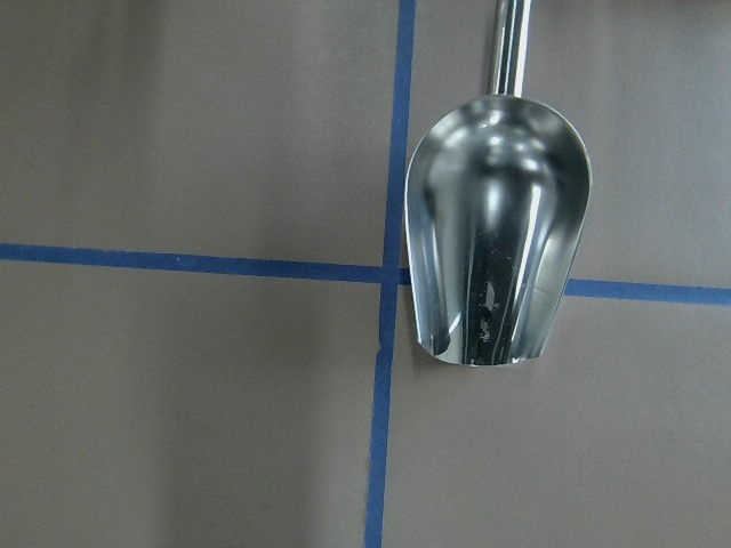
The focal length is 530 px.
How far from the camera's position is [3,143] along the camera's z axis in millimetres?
317

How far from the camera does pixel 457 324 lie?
0.954ft

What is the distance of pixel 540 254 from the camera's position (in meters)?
0.282

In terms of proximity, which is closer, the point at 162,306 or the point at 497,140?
the point at 497,140

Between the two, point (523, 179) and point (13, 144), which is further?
point (13, 144)

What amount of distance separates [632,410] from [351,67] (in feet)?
0.864

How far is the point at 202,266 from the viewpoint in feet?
1.027

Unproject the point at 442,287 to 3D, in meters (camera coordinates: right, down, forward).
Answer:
(0.042, 0.008, 0.290)

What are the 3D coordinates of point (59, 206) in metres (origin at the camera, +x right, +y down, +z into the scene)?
(-0.183, -0.040, 0.315)

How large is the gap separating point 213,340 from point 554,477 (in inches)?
8.46

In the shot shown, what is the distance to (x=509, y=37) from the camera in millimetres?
271

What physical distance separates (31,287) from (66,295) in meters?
0.022

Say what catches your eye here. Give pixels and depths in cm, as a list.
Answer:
- metal scoop [496,251]: 28.4 cm

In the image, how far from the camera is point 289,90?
31.9 centimetres

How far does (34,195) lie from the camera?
315mm

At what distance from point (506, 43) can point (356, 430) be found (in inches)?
8.94

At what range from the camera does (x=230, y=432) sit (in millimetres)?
308
